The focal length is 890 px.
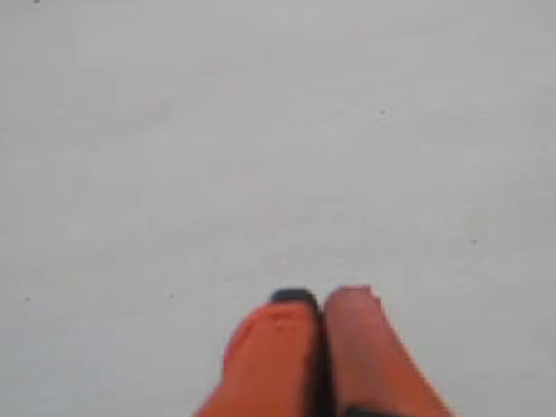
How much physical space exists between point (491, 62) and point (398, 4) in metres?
0.096

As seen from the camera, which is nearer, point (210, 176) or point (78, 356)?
point (78, 356)

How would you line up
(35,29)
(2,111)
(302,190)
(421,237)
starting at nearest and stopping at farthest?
1. (421,237)
2. (302,190)
3. (2,111)
4. (35,29)

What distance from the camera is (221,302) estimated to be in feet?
1.239

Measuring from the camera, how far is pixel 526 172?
40.6cm

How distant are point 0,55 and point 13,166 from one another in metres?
0.137

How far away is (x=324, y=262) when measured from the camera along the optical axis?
38.4cm

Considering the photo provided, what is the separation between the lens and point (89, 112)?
51.2cm

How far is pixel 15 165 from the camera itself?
482mm

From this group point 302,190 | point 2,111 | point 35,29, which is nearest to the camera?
point 302,190

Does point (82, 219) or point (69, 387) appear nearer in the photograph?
point (69, 387)

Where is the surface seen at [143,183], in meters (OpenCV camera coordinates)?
(-0.067, -0.013, 0.450)

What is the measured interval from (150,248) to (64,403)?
0.277ft

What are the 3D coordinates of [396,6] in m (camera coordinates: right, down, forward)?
(0.075, -0.128, 0.550)

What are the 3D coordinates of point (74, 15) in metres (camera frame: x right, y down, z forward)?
(-0.141, -0.134, 0.614)

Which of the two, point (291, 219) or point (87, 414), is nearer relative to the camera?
point (87, 414)

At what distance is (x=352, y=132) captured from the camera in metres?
0.453

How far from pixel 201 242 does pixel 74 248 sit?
0.061 metres

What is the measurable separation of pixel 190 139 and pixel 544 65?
19.4cm

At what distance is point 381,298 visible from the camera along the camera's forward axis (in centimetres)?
36.3

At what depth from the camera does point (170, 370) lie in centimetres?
35.5

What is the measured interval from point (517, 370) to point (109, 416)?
15.0cm

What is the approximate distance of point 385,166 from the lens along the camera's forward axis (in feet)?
1.399
